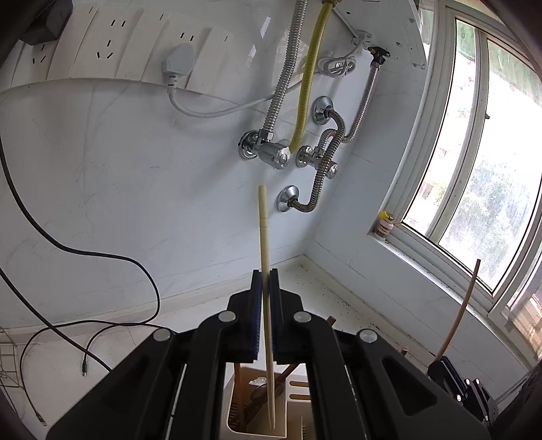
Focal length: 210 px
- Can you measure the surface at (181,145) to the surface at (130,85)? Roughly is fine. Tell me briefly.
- Just about 11 centimetres.
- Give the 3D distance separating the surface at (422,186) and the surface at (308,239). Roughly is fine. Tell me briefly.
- Close to 41 centimetres.
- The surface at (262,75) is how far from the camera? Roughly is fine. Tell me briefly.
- Close to 24 centimetres.
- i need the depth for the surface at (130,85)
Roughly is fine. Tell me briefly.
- Close to 15 centimetres.
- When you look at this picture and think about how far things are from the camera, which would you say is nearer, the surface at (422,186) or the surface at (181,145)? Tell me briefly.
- The surface at (181,145) is closer.
